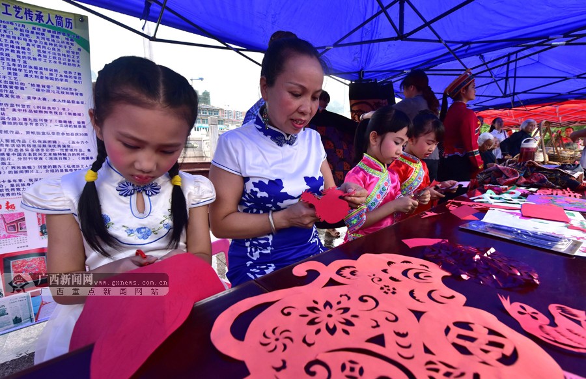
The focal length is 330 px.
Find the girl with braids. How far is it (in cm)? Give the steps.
Pixel: (124, 187)
Endpoints: (59, 353), (168, 70)
Size in pixels = sqrt((168 - 59)^2 + (353 - 70)^2) = 303 px
Real size: about 62.3 cm
Depth = focal length * real size / size in pixels = 330 * 62.3 / 303 = 67.9 cm
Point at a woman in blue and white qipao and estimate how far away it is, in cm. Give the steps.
Pixel: (274, 169)
Endpoints: (252, 279), (297, 38)
Size in pixels = sqrt((297 - 252)^2 + (279 - 38)^2) = 245 px
Real size: about 65.5 cm
Depth = focal length * real size / size in pixels = 330 * 65.5 / 245 = 88.2 cm
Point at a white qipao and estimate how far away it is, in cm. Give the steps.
Pixel: (116, 224)
Endpoints: (36, 363), (180, 173)
Size in pixels = sqrt((180 - 36)^2 + (363 - 173)^2) = 238 px
Real size: about 52.2 cm
Depth = focal length * real size / size in pixels = 330 * 52.2 / 238 = 72.4 cm
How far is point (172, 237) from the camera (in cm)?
77.7
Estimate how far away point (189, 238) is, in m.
0.82
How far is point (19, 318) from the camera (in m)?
1.28
